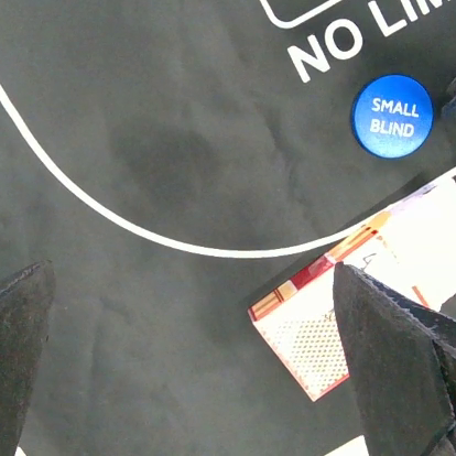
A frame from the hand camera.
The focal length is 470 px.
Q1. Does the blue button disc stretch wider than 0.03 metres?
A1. yes

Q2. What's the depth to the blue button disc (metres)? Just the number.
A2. 0.28

